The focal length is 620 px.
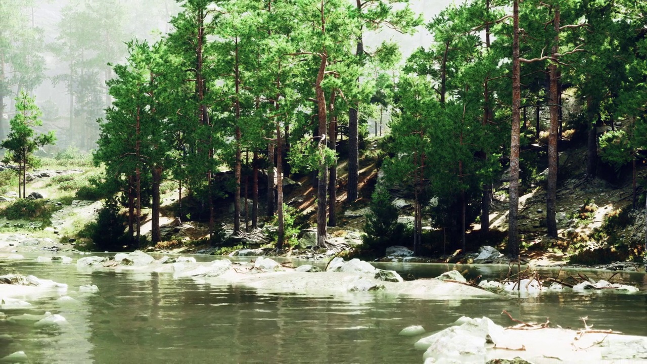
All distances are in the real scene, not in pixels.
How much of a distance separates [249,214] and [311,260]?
47.3 feet

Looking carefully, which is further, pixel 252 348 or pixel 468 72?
pixel 468 72

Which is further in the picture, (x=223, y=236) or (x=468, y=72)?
(x=223, y=236)

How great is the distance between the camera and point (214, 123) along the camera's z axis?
37375mm

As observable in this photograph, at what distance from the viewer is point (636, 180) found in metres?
29.5

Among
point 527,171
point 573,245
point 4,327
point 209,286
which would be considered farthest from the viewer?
point 527,171

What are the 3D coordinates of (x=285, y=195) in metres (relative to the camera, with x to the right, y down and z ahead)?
(-2.70, 0.98, 44.06)

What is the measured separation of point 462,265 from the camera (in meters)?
25.3

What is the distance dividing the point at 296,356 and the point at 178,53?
34.4m

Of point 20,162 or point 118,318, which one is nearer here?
point 118,318

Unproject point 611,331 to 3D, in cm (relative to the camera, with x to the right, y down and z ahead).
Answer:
(396, 206, 857)

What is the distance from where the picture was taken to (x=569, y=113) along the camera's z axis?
37.0 m

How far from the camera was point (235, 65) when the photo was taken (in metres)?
35.7

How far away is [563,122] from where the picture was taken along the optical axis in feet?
138

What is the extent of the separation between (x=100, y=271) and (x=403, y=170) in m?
14.2

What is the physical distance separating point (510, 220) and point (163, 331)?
1997 cm

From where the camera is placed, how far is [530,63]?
3116 cm

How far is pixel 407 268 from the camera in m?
24.0

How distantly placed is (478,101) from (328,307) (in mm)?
19991

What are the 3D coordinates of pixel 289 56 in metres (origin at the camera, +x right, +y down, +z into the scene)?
(-1.71, -6.30, 31.23)

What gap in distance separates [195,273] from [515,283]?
401 inches

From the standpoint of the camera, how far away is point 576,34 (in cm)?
2900

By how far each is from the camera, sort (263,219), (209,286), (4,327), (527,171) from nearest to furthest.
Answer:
(4,327) → (209,286) → (527,171) → (263,219)
